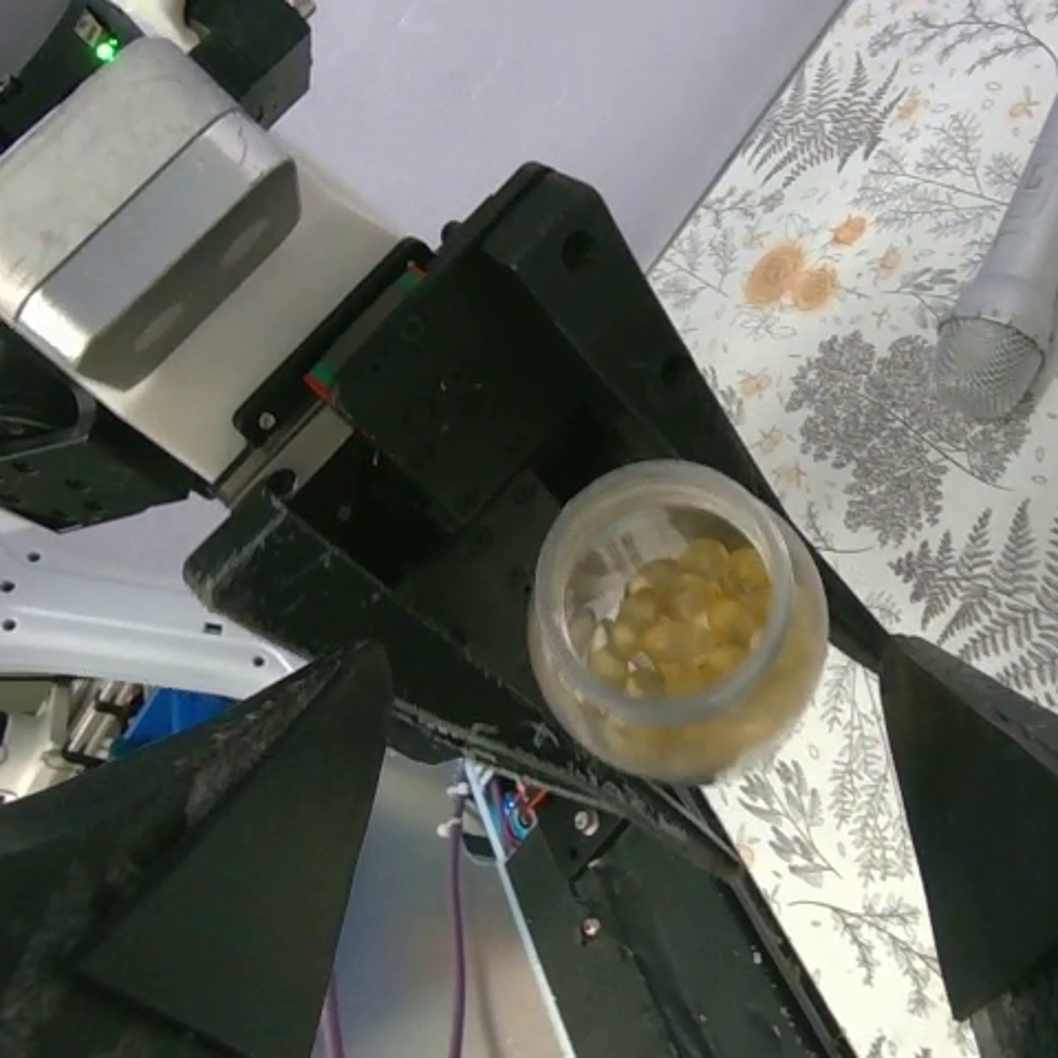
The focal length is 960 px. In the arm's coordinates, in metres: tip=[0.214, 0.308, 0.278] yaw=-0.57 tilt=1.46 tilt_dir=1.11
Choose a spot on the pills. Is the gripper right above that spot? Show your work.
Pills: at (682, 607)
Where the gripper would land: (665, 669)
Error right in the image ≈ 0.003 m
Error up in the image ≈ 0.010 m
Image right, in the arm's axes = (cos(yaw), sin(yaw)) = (cos(-0.57), sin(-0.57)) = (0.842, -0.540)
Image up, in the arm's axes = (-sin(yaw), cos(yaw)) = (0.540, 0.842)
Move = error right · image right + error up · image up = 0.003 · (0.842, -0.540) + 0.010 · (0.540, 0.842) = (0.008, 0.007) m
Target = tip + move = (0.214, 0.308) + (0.008, 0.007) = (0.222, 0.315) m
Distance to move = √(0.008² + 0.007²) = 0.011 m
Lined up (within 0.02 m)? 0.011 < 0.02, so yes
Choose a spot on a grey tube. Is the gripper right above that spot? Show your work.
Grey tube: at (1041, 199)
Where the gripper would land: (665, 669)
Error right in the image ≈ 0.023 m
Error up in the image ≈ 0.287 m
Image right, in the arm's axes = (cos(yaw), sin(yaw)) = (cos(-0.57), sin(-0.57)) = (0.842, -0.540)
Image up, in the arm's axes = (-sin(yaw), cos(yaw)) = (0.540, 0.842)
Move = error right · image right + error up · image up = 0.023 · (0.842, -0.540) + 0.287 · (0.540, 0.842) = (0.174, 0.229) m
Target = tip + move = (0.214, 0.308) + (0.174, 0.229) = (0.388, 0.537) m
Distance to move = √(0.174² + 0.229²) = 0.288 m
Lined up (within 0.02 m)? 0.288 ≥ 0.02, so no
